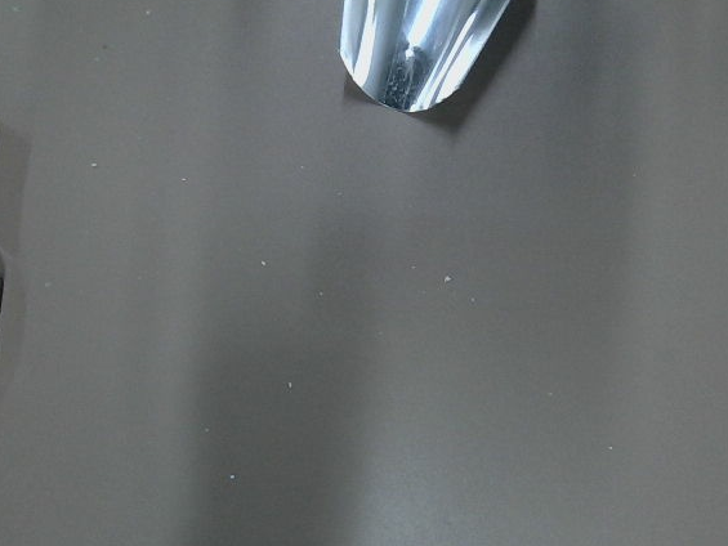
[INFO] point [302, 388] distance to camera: 0.33 m
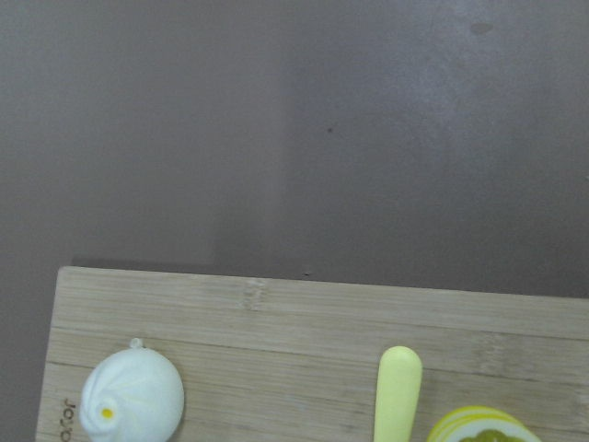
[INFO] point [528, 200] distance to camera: 0.25 m
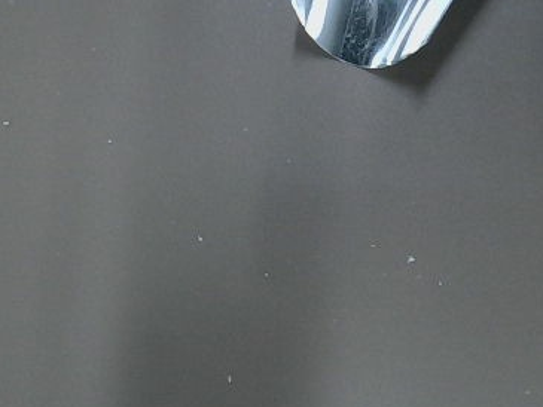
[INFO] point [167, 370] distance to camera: 0.34 m
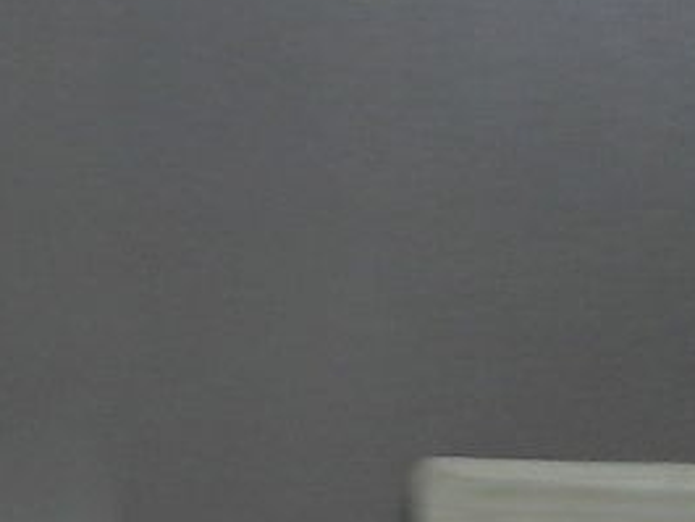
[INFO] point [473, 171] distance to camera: 0.23 m
